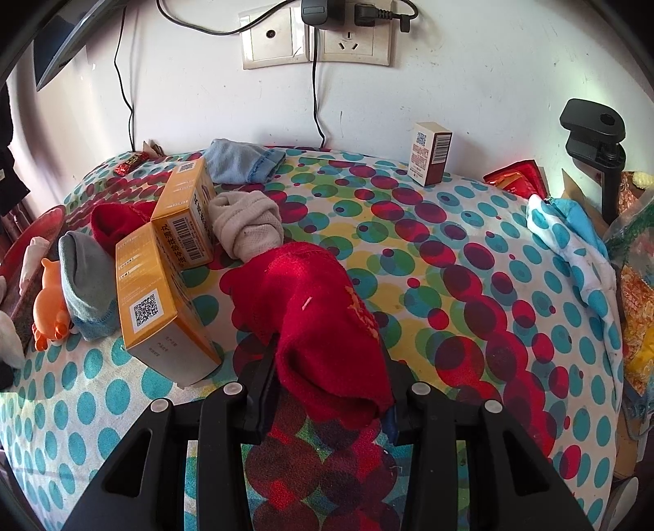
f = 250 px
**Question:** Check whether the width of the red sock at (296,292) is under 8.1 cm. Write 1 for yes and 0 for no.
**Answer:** 1

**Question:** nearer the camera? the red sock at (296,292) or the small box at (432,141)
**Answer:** the red sock

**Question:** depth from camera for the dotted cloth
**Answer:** 14.7 cm

